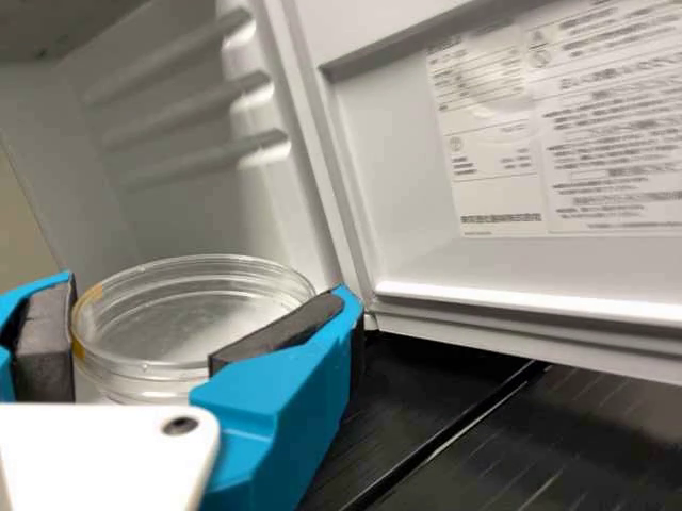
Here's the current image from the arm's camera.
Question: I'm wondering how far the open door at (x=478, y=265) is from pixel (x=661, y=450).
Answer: ~146 millimeters

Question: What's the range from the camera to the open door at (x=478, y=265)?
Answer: ~329 millimeters

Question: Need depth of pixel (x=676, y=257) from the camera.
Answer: ~236 millimeters

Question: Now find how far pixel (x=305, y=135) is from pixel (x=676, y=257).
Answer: ~270 millimeters

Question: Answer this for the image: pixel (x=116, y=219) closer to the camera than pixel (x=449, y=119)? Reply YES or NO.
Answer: NO

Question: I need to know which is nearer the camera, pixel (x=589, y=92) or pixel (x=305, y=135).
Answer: Pixel (x=589, y=92)

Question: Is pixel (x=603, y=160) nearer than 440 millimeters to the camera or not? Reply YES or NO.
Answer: YES

